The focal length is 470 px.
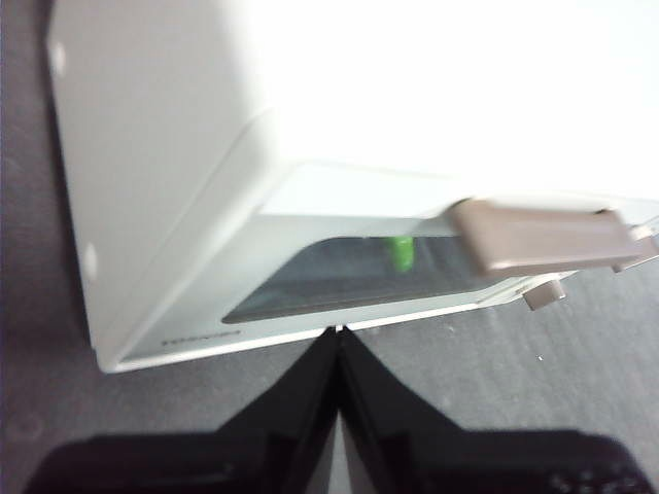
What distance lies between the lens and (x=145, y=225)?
159 mm

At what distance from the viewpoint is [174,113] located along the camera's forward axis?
135mm

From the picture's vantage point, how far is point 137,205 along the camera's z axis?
0.164 metres

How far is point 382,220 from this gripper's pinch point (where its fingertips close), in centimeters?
5.3

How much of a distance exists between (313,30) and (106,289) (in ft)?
0.451

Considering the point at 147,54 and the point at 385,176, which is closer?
the point at 385,176

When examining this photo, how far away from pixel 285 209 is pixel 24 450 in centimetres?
18.9

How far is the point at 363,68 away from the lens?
4.96 inches

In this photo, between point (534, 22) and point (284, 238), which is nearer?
point (284, 238)

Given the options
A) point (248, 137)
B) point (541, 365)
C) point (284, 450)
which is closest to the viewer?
point (284, 450)

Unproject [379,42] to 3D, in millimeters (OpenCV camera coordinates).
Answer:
(12, -59, 134)

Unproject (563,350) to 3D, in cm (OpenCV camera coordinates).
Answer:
(24.8, 11.3, 51.6)

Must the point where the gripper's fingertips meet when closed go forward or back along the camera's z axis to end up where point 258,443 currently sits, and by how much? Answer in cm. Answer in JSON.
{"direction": "back", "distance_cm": 6.8}

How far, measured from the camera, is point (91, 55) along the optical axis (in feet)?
0.650

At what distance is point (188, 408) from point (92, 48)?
0.614 feet

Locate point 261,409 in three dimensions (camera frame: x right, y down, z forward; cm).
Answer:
(-1.4, 3.0, 8.6)

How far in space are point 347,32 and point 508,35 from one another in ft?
0.307

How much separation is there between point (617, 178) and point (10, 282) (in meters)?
0.298

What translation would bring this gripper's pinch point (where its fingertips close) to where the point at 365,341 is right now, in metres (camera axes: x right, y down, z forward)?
(0.020, 0.043, 0.238)

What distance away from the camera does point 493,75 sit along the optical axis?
171 millimetres

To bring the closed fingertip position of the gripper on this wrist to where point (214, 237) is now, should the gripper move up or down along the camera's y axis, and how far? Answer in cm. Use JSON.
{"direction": "up", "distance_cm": 3.2}

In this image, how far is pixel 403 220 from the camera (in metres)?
0.161

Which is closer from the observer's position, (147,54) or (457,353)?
(147,54)

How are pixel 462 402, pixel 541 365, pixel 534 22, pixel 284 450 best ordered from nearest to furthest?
pixel 284 450 < pixel 534 22 < pixel 462 402 < pixel 541 365

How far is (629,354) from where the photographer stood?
0.602 m

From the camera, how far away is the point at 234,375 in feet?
0.944

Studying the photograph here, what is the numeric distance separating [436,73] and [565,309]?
498 millimetres
